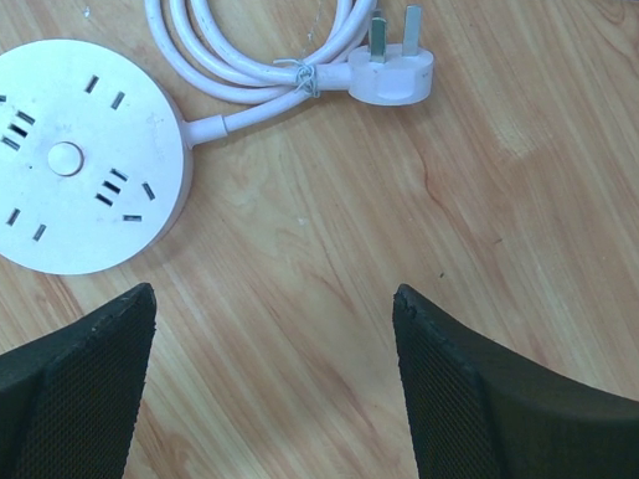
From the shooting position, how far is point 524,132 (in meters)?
0.257

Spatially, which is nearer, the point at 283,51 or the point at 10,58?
the point at 10,58

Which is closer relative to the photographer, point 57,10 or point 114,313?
point 114,313

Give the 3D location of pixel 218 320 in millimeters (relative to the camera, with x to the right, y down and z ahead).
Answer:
(-50, 40, 264)

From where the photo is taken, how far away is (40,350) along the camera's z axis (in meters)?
0.094

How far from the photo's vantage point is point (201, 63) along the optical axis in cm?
24.1

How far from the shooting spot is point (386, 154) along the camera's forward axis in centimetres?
25.6

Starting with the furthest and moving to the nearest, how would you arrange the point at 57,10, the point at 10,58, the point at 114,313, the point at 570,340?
the point at 570,340 > the point at 57,10 > the point at 10,58 > the point at 114,313

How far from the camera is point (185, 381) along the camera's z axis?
0.268 meters

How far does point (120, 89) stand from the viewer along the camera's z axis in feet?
0.723

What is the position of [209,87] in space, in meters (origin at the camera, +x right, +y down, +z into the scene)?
(-0.051, -0.070, 0.243)

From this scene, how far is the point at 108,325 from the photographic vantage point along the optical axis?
10.9cm

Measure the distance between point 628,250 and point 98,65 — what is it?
10.25 inches

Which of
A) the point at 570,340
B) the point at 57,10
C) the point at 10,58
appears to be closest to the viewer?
the point at 10,58

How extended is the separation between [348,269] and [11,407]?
7.85 inches

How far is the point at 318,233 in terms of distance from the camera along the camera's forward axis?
0.260 metres

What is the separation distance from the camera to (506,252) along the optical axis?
26.4 centimetres

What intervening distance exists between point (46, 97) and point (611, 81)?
0.256 m

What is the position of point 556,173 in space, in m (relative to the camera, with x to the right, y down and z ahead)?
(0.113, -0.032, 0.260)

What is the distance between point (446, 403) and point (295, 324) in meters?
0.172

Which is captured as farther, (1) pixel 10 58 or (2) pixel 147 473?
(2) pixel 147 473

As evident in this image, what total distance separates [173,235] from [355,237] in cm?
8.9

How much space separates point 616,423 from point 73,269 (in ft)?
0.734
